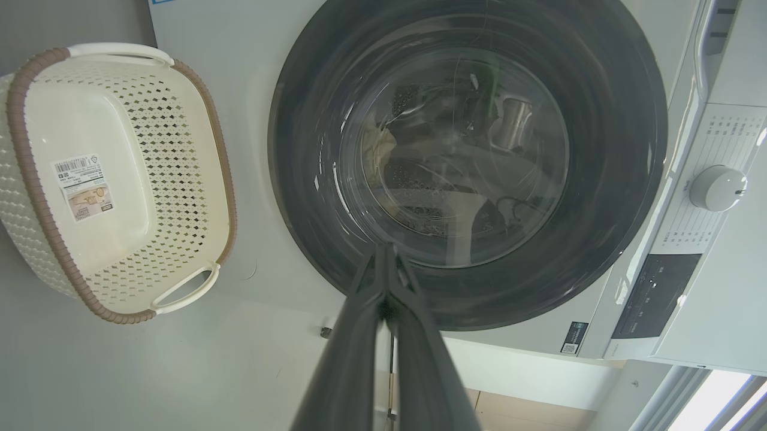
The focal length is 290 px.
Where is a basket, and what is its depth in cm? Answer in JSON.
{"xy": [168, 150], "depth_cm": 44.6}
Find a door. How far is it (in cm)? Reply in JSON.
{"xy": [599, 210], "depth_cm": 35.8}
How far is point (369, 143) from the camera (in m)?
0.44
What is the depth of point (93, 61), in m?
0.29
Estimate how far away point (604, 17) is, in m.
0.28
